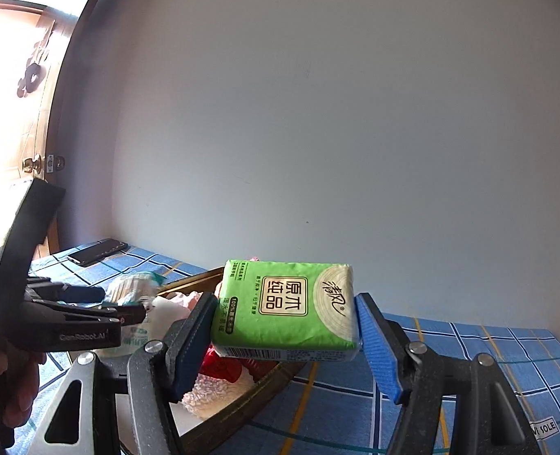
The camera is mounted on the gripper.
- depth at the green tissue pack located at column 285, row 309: 10.2 centimeters.
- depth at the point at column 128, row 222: 52.7 centimeters.
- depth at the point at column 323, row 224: 37.8 centimeters.
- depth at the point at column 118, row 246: 51.4 centimeters.
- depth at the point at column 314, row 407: 20.1 centimeters.
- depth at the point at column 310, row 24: 30.7 centimeters.
